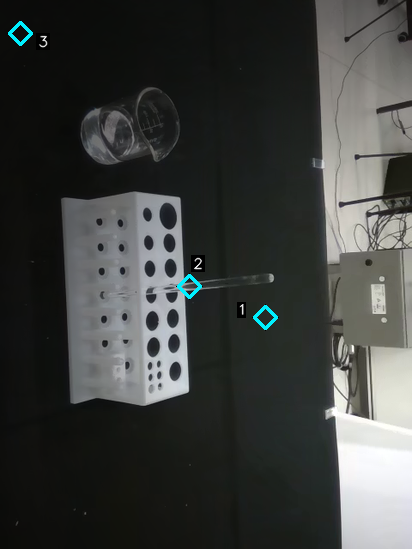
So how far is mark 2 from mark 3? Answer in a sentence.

The segment joining mark 2 and mark 3 has a length of 12.7 inches.

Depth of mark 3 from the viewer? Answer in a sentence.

The distance from the camera to mark 3 is 21.9 inches.

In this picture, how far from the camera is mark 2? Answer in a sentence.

As far as I can tell, mark 2 is 20.7 inches from the camera.

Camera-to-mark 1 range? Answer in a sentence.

Seen from the camera, mark 1 lies at a depth of 35.0 inches.

